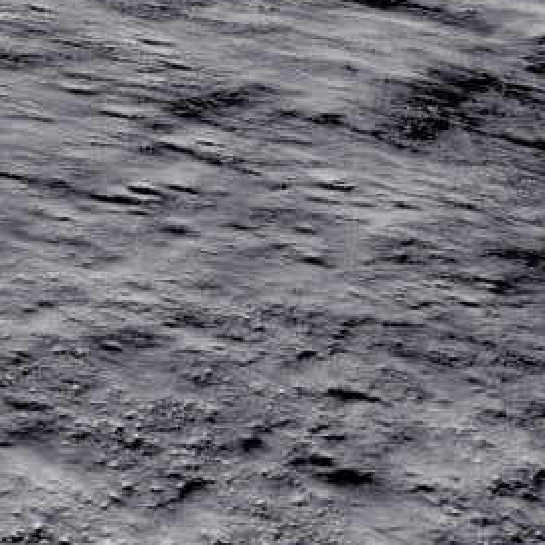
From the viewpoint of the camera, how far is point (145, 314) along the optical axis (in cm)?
1078

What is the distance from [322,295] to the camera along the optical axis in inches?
531

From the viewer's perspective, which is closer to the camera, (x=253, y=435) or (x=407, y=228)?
(x=253, y=435)

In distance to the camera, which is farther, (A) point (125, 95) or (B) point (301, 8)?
(B) point (301, 8)

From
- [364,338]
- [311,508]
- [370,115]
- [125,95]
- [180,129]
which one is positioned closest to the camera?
[311,508]

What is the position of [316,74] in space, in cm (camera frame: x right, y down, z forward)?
(154, -803, 2972)

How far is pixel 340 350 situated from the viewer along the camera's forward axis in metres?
11.9

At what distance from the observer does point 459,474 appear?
32.2 ft

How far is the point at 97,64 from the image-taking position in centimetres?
2387

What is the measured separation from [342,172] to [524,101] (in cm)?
1783

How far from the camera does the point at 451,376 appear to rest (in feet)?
40.2

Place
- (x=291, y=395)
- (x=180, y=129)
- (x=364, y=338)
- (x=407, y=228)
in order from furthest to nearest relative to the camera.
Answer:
1. (x=180, y=129)
2. (x=407, y=228)
3. (x=364, y=338)
4. (x=291, y=395)

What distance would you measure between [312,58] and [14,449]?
27.6 meters

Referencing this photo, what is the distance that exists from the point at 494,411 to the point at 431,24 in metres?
42.0

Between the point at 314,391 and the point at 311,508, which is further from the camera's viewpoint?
the point at 314,391

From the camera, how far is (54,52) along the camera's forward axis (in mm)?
23829

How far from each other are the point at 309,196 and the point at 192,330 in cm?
809

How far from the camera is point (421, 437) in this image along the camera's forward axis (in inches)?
407

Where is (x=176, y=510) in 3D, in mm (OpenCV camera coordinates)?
(-1150, 2902, 7286)

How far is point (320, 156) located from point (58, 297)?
1240 cm

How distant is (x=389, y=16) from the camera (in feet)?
157

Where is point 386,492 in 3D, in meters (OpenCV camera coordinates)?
(1.58, 3.12, 8.90)

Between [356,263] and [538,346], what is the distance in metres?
4.10
